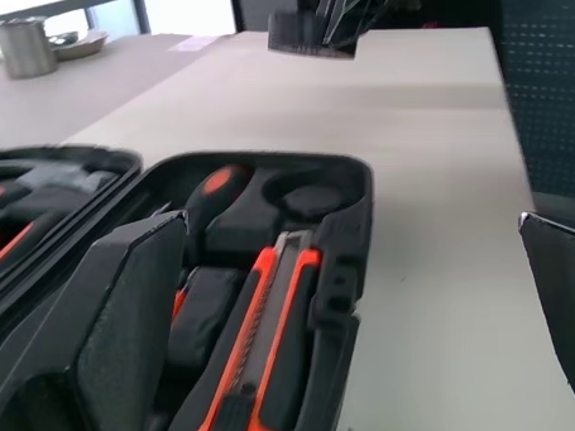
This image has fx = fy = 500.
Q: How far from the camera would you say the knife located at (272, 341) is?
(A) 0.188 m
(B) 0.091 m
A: A
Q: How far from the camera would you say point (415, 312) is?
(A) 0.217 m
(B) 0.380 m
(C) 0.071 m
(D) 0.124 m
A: A
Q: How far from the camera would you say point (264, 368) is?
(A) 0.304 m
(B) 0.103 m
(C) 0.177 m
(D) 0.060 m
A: C
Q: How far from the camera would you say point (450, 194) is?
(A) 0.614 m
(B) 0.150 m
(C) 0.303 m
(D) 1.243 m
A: C
